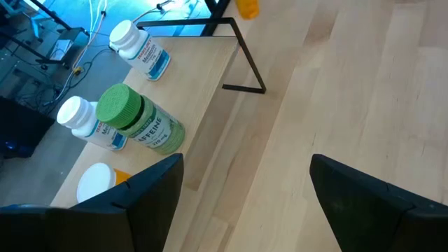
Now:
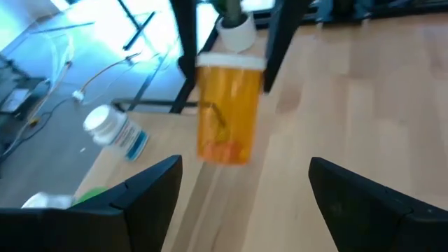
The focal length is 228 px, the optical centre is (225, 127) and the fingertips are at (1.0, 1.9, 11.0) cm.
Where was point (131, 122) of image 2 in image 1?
[153, 42]
